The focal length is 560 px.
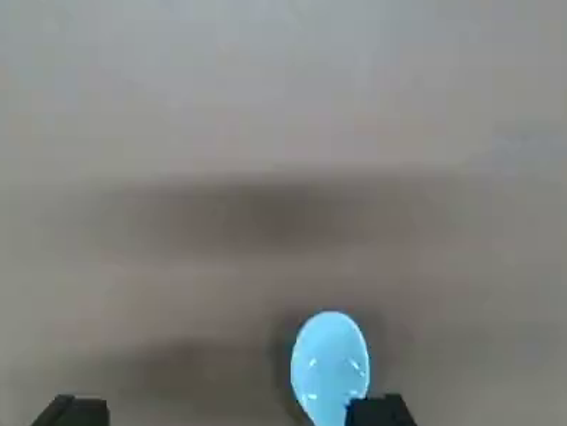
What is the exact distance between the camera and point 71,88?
0.214 meters

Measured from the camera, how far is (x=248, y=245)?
0.751 ft

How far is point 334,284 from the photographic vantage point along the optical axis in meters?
0.233

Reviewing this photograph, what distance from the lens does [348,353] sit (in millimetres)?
227

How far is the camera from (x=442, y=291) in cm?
23.5

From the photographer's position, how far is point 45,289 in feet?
0.756

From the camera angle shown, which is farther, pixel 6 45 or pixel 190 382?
pixel 190 382

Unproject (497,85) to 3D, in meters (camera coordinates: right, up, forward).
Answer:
(0.082, 0.049, 0.219)

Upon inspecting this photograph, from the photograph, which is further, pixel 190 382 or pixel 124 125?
pixel 190 382

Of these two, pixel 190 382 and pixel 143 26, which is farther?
pixel 190 382

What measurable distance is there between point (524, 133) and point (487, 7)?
50 millimetres

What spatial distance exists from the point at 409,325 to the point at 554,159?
0.293 feet

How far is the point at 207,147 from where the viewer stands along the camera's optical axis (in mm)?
220

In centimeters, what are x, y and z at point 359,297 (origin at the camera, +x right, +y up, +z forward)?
(3.2, -3.6, 23.4)

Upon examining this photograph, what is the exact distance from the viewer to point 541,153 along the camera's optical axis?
0.225m

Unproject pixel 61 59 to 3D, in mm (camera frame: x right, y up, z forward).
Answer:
(-85, 59, 212)

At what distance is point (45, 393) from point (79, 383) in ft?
0.055

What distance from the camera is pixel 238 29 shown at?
212 mm

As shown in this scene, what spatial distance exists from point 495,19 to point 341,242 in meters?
0.103

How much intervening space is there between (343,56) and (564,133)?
0.305 ft

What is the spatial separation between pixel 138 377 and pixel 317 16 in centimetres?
16.7
